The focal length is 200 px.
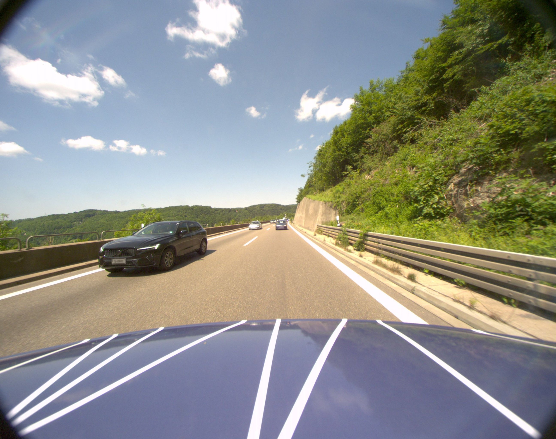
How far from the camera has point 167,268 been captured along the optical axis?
6.28 m

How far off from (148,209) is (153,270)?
16383 millimetres

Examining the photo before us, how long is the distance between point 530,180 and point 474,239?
86.2 inches

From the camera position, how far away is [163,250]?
6.02 m

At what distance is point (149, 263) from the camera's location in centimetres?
566

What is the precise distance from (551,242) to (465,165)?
4783mm

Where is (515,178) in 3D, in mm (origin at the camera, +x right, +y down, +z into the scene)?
(6702, -1207, 5522)

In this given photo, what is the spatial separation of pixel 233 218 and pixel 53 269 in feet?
168

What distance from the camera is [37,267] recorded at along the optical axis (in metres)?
6.13

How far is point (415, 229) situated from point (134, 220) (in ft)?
71.1

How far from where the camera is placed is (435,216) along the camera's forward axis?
24.2ft

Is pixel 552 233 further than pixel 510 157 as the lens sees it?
No

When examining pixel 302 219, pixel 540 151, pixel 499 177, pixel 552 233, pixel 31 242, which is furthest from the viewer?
pixel 302 219

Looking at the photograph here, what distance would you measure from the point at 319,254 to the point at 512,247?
223 inches

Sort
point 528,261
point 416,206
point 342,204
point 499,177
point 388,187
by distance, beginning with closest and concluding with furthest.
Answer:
point 528,261 < point 499,177 < point 416,206 < point 388,187 < point 342,204

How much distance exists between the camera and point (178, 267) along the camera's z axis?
7246 mm

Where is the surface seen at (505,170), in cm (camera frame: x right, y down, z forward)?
(655, -148, 566)

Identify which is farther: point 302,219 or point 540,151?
point 302,219

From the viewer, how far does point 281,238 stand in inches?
648

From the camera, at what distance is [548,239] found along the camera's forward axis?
3.44 meters

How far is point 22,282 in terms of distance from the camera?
18.1 ft

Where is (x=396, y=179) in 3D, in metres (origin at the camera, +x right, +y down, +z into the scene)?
(7.48, -2.68, 12.48)

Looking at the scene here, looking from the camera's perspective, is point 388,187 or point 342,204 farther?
point 342,204
